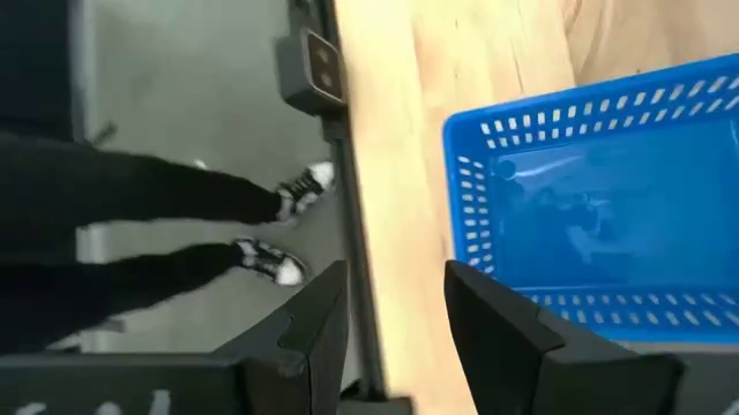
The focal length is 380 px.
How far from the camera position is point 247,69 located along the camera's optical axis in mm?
1455

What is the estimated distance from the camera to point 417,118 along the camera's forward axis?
10.16 inches

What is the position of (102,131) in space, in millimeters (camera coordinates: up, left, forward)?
(387, 1307, 1820)

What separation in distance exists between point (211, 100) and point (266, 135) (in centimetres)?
33.2

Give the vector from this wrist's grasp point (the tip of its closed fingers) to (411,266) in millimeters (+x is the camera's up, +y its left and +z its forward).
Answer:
(-20, -19, 148)

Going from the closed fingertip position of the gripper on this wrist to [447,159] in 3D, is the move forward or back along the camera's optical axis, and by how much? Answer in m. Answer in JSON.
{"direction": "forward", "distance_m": 0.083}

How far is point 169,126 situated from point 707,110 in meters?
1.802

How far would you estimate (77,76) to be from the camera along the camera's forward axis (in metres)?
1.901

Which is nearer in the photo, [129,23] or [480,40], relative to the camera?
[480,40]

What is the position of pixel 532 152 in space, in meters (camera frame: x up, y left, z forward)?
(0.035, -0.100, 0.226)

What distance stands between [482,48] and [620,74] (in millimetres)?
81

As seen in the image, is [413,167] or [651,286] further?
[413,167]

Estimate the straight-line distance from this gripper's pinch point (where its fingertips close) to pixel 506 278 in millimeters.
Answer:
142

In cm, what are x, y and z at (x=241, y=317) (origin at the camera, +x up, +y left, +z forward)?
(-39.5, 46.5, 137.3)

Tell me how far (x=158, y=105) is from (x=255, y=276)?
936mm

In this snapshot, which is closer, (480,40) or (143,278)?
(480,40)

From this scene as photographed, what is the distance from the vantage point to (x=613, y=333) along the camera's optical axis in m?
0.164

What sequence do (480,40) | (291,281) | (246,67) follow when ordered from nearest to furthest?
(480,40) → (291,281) → (246,67)

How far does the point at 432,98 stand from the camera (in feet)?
0.834

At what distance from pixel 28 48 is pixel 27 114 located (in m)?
0.331

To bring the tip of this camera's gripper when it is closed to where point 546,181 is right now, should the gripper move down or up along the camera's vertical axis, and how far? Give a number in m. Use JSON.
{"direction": "up", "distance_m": 0.036}

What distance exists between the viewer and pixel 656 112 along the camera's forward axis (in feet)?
0.616

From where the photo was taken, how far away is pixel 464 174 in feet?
0.670

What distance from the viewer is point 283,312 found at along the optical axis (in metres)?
0.071

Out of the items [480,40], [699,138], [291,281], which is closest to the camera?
[699,138]

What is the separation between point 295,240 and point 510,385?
1257 mm

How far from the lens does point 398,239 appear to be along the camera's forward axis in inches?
10.30
